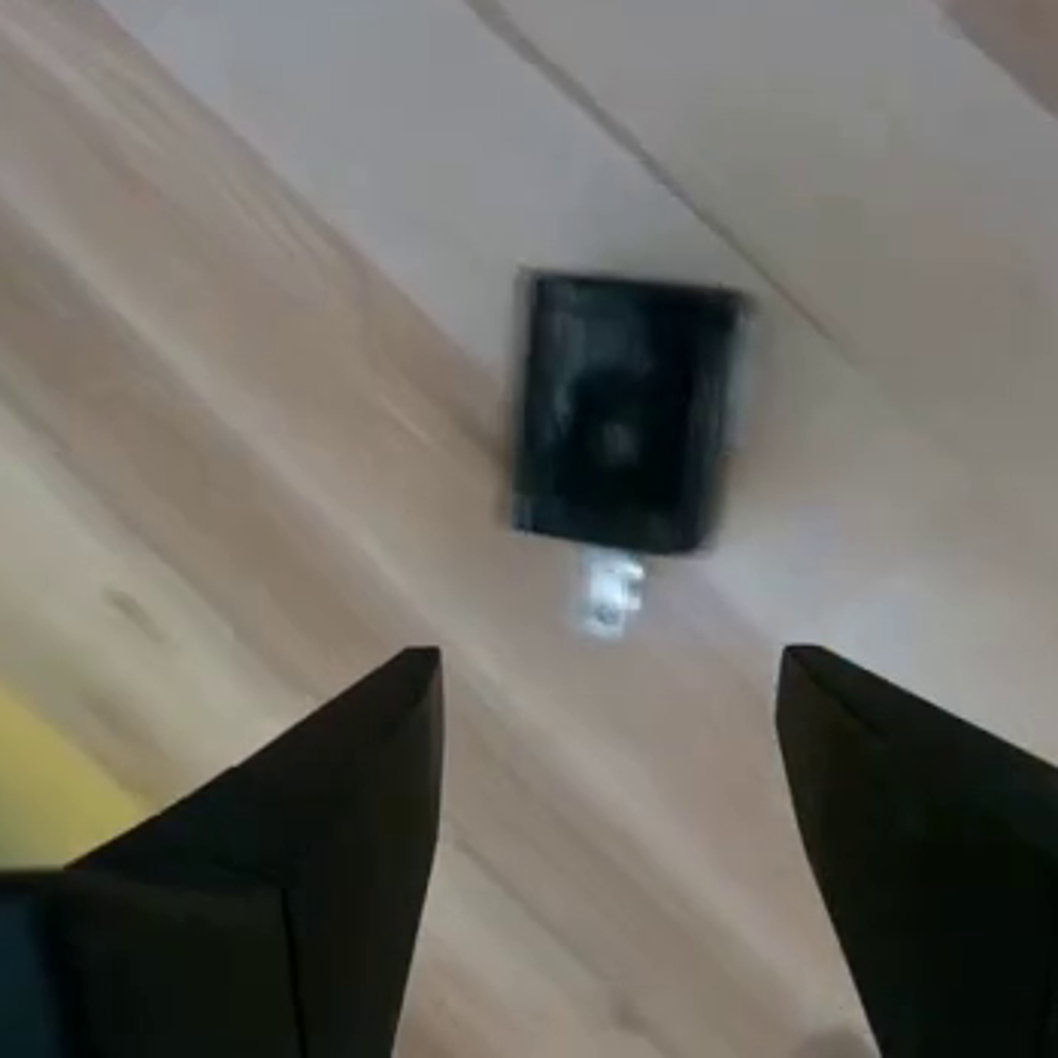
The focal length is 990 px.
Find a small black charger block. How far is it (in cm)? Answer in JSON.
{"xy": [629, 341], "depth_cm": 13.6}
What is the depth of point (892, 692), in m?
0.091
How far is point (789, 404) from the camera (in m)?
0.162
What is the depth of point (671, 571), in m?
0.175
